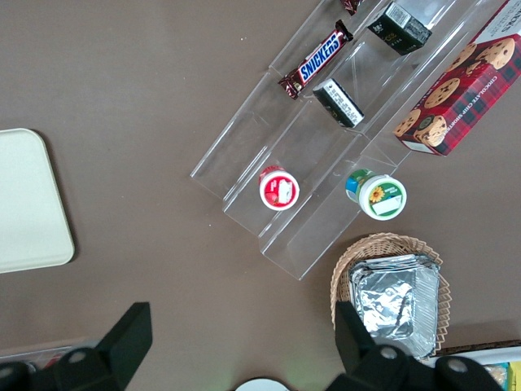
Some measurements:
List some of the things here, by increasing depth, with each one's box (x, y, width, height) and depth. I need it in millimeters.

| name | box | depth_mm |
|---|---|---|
| white green round container | [345, 169, 62, 52] | 376 |
| white round object | [358, 175, 49, 46] | 380 |
| red white round container | [259, 166, 41, 45] | 396 |
| small black box | [313, 78, 51, 50] | 401 |
| chocolate bar | [278, 20, 75, 79] | 477 |
| clear plastic stepped rack | [191, 0, 311, 279] | 581 |
| silver foil package | [350, 255, 90, 103] | 612 |
| wicker basket | [331, 233, 121, 120] | 618 |

